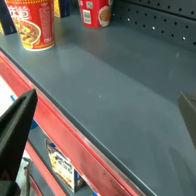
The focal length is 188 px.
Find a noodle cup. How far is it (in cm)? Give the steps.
Pixel: (31, 22)
Opposite edges: (14, 25), (53, 25)
Apparent size = 53 − 14 = 39 px
True size ≈ 7.1 cm
Depth = focal length × true size / apparent size = 188 × 7.1 / 39 = 34.2 cm
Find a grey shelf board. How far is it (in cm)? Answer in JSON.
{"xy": [102, 101], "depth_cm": 27.4}
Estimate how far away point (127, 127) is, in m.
0.24
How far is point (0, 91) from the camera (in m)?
1.63
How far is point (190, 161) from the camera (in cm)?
20.7
